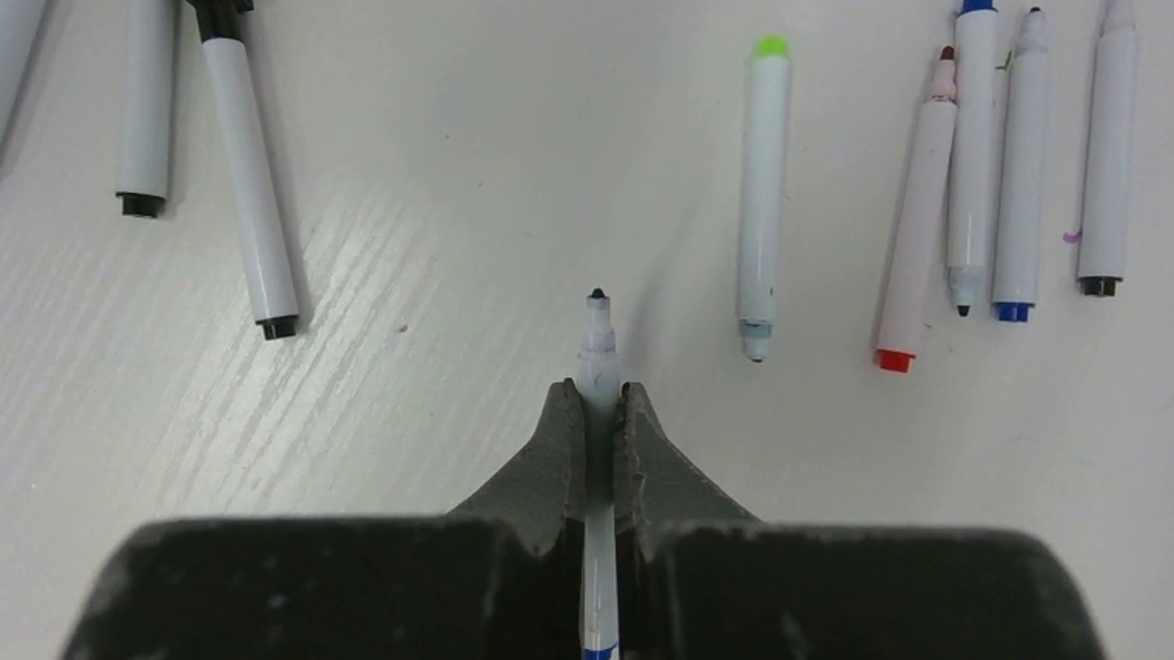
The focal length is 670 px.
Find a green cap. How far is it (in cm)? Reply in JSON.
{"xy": [770, 48], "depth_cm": 17.0}
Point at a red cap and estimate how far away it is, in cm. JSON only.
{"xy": [893, 361], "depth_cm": 17.2}
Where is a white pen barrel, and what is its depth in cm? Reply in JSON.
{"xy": [266, 264], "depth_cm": 15.9}
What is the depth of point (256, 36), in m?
0.163
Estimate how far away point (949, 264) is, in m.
0.175
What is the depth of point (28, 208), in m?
0.158
